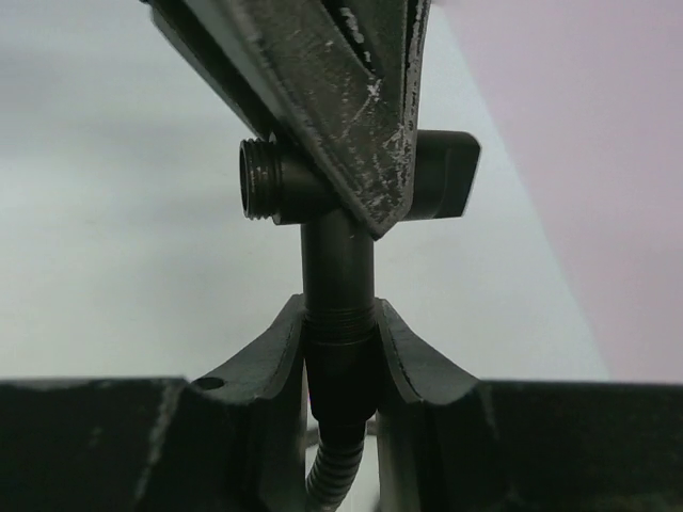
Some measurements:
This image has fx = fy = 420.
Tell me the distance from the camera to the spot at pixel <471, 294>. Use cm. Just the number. 51.5
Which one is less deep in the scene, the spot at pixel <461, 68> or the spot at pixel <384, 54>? spot at pixel <384, 54>
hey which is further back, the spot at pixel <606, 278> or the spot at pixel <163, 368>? spot at pixel <606, 278>
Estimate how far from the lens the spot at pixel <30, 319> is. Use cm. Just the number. 28.8
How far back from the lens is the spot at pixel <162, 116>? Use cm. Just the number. 39.5
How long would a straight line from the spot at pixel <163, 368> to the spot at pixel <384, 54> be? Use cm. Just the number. 30.0
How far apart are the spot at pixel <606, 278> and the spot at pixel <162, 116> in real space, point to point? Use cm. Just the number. 59.1
